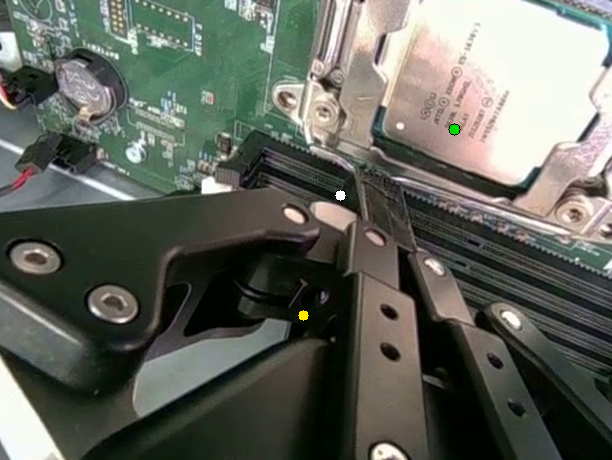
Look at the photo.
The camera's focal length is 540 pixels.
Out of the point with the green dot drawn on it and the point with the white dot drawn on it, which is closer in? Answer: The point with the green dot drawn on it
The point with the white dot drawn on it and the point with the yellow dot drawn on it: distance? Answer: 5.2 cm
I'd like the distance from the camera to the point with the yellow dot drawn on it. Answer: 11.0 cm
